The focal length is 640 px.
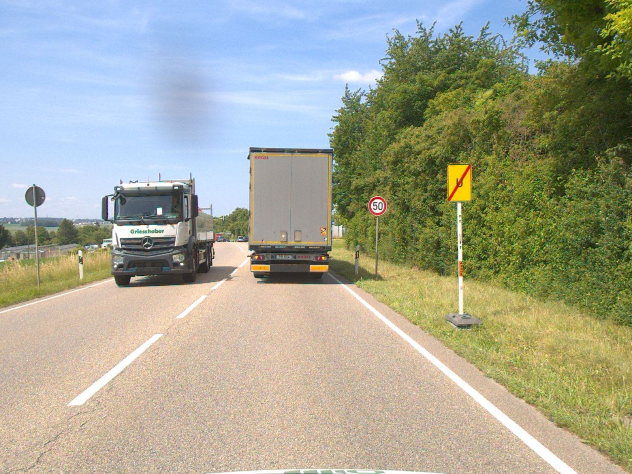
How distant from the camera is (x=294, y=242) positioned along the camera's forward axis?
62.0 feet

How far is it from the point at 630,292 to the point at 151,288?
43.0ft

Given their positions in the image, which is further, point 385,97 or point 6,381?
point 385,97

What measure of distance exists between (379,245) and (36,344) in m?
24.6

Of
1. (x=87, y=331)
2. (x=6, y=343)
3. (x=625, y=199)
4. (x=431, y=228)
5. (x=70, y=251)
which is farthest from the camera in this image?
(x=70, y=251)

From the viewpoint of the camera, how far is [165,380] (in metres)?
6.68

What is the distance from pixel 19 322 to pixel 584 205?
10.9 meters

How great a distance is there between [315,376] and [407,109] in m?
37.3

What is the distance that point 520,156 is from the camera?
54.2ft

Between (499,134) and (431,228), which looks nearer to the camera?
(499,134)

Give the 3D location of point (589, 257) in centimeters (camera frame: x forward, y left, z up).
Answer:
(1182, -501, -36)

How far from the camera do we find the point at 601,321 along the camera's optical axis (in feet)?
32.7

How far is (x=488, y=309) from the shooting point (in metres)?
11.9

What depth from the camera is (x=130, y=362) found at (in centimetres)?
759

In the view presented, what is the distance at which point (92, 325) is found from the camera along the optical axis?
11144mm

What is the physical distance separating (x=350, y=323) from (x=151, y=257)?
10917mm

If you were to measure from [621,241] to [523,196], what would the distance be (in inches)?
158

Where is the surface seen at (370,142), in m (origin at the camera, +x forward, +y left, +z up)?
(41.02, -3.50, 5.81)

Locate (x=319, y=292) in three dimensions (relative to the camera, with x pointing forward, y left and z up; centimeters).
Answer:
(1681, -9, -138)

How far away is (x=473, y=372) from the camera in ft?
24.0

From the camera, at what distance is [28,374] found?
23.4 feet

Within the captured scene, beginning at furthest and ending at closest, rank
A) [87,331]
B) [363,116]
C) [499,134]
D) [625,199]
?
[363,116]
[499,134]
[625,199]
[87,331]

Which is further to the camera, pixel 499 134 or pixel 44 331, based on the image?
pixel 499 134
